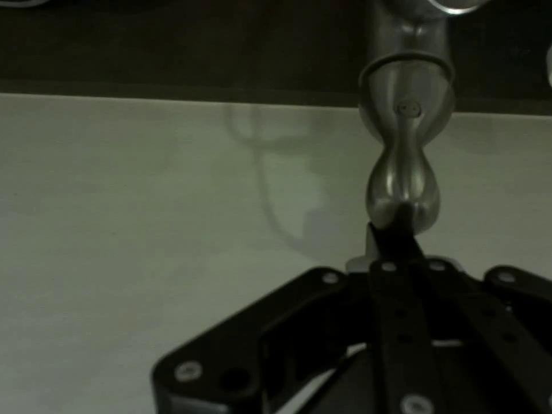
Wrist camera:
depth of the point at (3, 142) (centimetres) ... 36.7
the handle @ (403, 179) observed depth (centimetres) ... 15.6
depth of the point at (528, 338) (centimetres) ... 8.4
